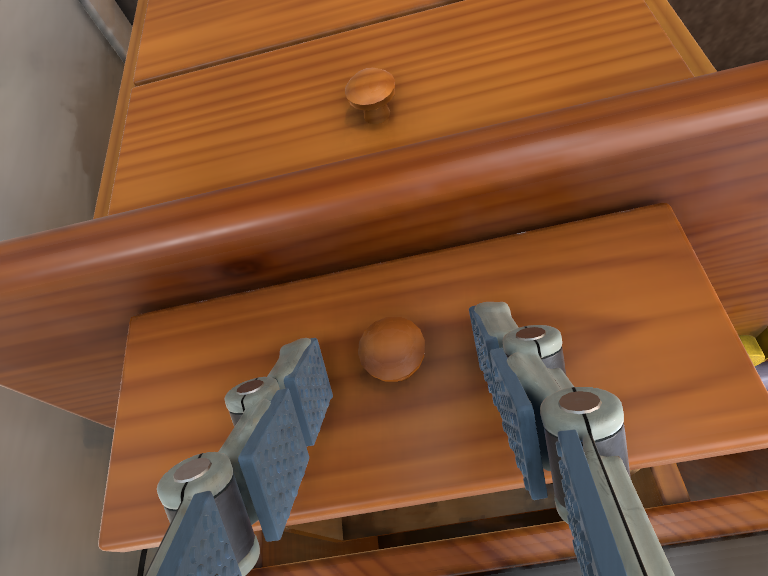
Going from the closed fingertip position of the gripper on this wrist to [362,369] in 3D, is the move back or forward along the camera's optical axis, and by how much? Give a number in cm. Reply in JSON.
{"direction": "forward", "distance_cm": 2.9}

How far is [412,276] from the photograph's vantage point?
21.3cm

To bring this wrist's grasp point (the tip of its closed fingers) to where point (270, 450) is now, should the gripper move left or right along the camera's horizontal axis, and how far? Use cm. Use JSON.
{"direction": "left", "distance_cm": 3.3}

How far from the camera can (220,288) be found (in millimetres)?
229

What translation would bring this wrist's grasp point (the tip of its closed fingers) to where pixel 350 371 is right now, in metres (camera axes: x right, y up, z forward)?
(-0.017, -0.003, 0.030)

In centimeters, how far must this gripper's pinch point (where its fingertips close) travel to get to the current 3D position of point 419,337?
1.8

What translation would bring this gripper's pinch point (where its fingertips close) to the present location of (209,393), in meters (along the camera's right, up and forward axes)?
(-0.074, -0.013, 0.037)

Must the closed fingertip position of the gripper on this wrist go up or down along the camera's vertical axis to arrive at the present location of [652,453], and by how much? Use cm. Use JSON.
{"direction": "down", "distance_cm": 2.4}

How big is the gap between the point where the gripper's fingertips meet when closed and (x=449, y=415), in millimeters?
29

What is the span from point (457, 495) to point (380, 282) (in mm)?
87

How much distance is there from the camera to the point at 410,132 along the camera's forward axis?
11.98 inches

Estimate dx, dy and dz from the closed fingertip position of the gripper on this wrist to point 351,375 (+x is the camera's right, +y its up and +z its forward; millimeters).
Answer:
(-17, -4, 29)

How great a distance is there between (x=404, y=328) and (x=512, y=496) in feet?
1.087

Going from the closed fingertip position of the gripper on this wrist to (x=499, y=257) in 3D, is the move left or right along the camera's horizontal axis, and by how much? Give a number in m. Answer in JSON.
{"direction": "right", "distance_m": 0.042}

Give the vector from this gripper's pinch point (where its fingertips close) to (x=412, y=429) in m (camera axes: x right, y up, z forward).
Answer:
(0.006, -0.021, 0.015)

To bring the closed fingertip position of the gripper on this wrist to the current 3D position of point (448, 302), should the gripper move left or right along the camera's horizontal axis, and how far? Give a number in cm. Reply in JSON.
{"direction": "right", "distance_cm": 2.1}

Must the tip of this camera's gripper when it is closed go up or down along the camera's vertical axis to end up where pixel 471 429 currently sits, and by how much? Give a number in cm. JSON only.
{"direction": "down", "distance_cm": 2.0}

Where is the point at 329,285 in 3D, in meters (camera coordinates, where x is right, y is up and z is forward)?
(-0.023, 0.001, 0.218)

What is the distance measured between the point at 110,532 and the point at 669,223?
0.239 m

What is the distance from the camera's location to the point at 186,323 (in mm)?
223
